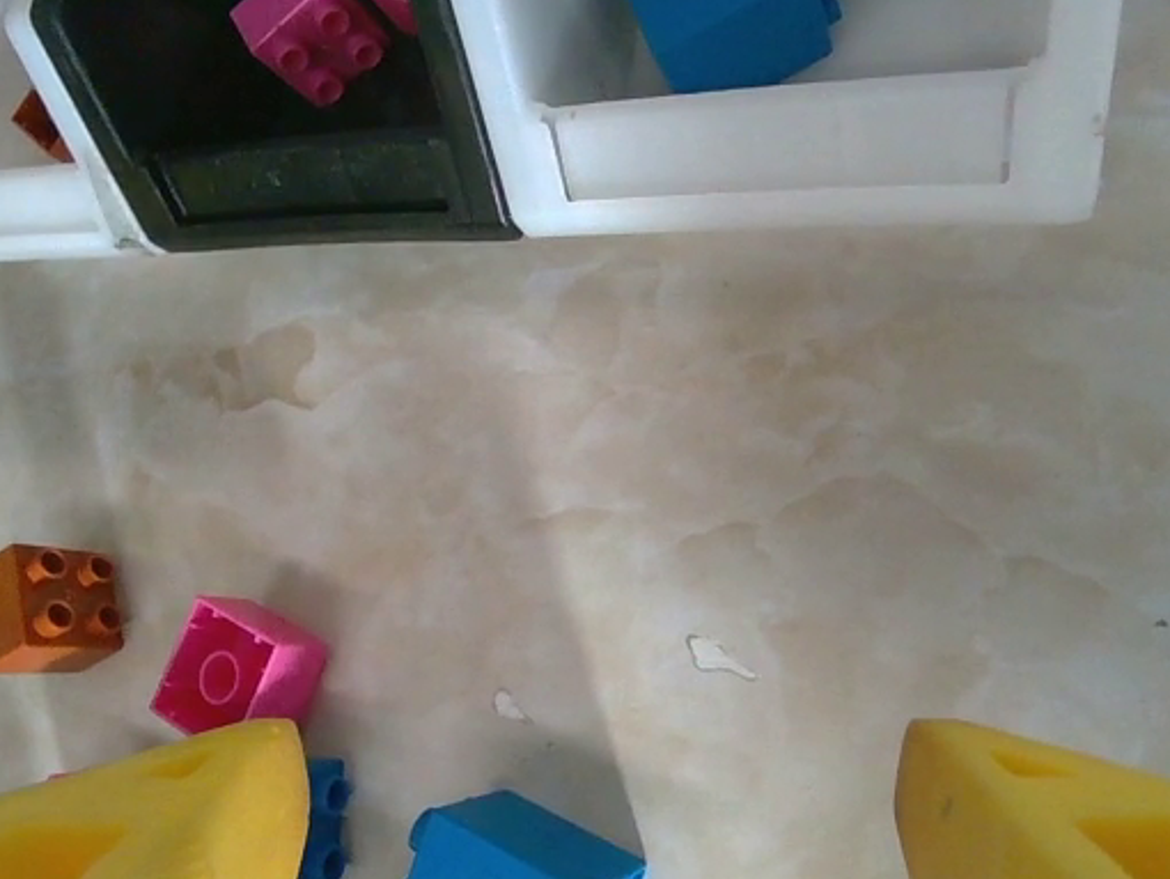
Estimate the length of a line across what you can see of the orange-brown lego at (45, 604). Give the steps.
Actual span ≈ 3.6 cm
Edge pixels: (40, 547), (51, 670)
Span in the image = √((51 − 40)² + (670 − 547)²) = 123 px
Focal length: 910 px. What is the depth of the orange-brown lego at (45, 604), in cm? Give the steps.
Distance = focal length × actual span ÷ span in the image = 910 × 3.6 ÷ 123 = 26.6 cm
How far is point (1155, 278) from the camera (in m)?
0.18
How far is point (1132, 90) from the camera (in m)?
0.19
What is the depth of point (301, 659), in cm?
22.9
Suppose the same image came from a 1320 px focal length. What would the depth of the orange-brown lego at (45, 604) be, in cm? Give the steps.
Distance = focal length × actual span ÷ span in the image = 1320 × 3.6 ÷ 123 = 38.6 cm
